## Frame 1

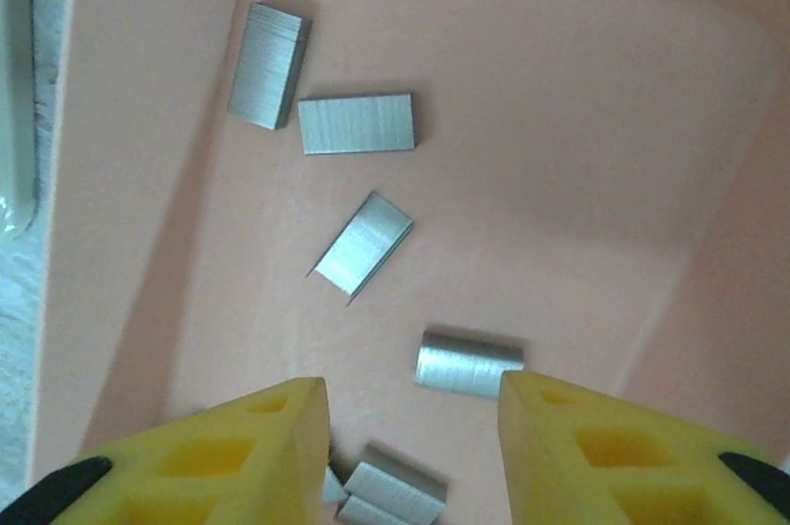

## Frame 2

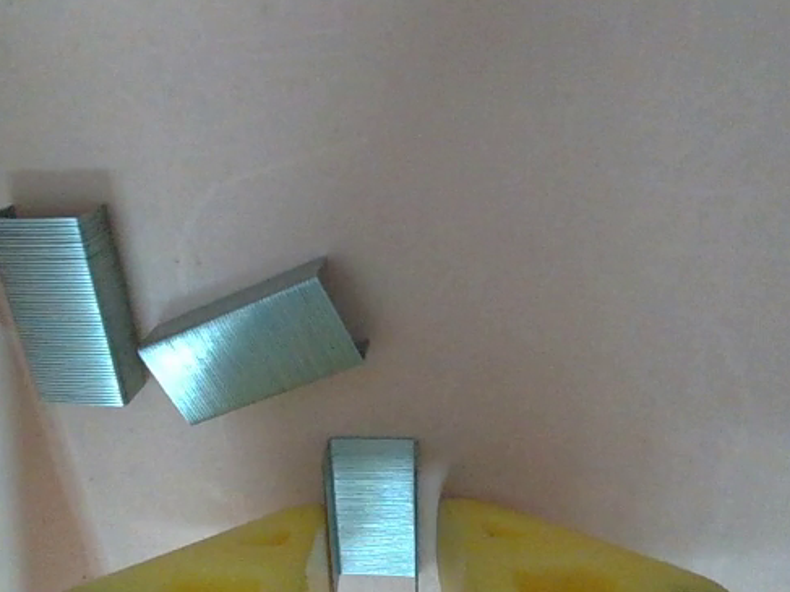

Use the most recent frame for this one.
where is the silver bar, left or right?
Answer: Left.
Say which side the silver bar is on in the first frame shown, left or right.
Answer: Left.
